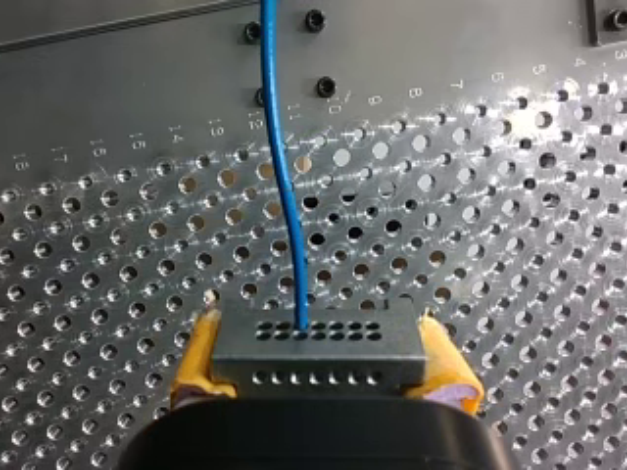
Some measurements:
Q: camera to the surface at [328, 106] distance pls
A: About 29.4 centimeters.
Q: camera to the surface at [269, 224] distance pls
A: About 30.3 centimeters.
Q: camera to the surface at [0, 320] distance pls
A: About 31.2 centimeters.
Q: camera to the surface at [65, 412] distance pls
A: About 32.1 centimeters.
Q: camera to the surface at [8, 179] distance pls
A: About 29.9 centimeters.
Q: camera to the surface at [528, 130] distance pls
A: About 29.6 centimeters.
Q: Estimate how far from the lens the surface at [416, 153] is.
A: Its depth is about 29.8 centimeters.
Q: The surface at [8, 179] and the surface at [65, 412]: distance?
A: The distance is about 12.9 centimeters.
